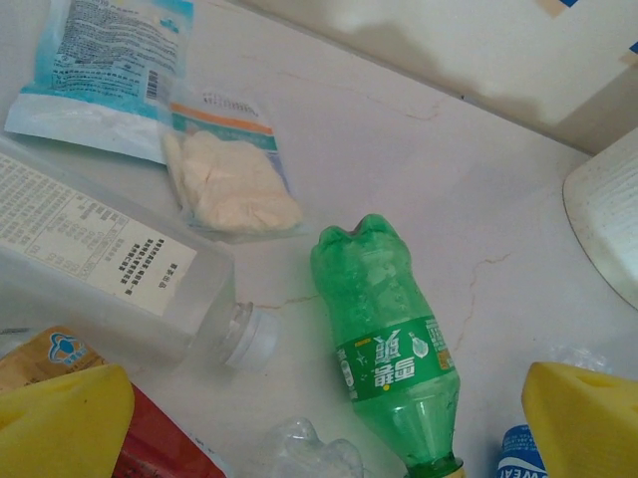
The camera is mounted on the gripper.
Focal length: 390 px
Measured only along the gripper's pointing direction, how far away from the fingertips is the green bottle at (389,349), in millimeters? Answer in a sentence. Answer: The gripper's remaining advance to be level with the green bottle at (389,349) is 86 mm.
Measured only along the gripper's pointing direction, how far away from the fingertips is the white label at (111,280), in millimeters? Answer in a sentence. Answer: The gripper's remaining advance to be level with the white label at (111,280) is 57 mm.
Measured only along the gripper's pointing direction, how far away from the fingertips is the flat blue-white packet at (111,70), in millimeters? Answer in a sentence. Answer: The gripper's remaining advance to be level with the flat blue-white packet at (111,70) is 194 mm.
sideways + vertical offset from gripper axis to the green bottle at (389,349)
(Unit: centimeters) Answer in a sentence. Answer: Move the gripper 3.3 cm to the right and 6.5 cm down.
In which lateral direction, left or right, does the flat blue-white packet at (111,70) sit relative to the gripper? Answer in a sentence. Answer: The flat blue-white packet at (111,70) lies to the gripper's left.
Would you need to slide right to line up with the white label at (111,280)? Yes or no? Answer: no
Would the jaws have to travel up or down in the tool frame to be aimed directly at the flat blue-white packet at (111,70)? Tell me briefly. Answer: Shift up.
